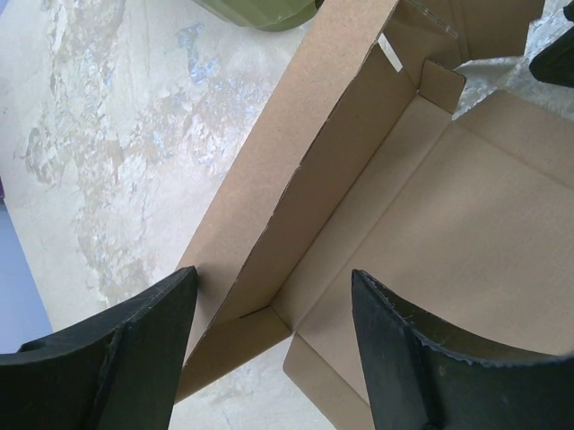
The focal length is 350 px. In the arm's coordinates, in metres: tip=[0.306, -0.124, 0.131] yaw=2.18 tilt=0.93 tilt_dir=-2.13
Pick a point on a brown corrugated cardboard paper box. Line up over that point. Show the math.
Brown corrugated cardboard paper box: pixel (355, 174)
Spot straight below the gripper: (355, 250)
Error right in the image ≈ 0.003 m
Error up in the image ≈ 0.054 m
Image right, in the arm's axes = (cos(yaw), sin(yaw)) = (cos(2.18), sin(2.18)) = (-0.572, 0.820)
Image up, in the arm's axes = (-sin(yaw), cos(yaw)) = (-0.820, -0.572)
Move = error right · image right + error up · image up = 0.003 · (-0.572, 0.820) + 0.054 · (-0.820, -0.572) = (-0.046, -0.028) m
Target = tip + move = (0.306, -0.124) + (-0.046, -0.028) = (0.260, -0.152) m
Distance to move = √((-0.046)² + (-0.028)²) = 0.054 m
Lined up before moving (within 0.02 m)? 0.054 ≥ 0.02, so no
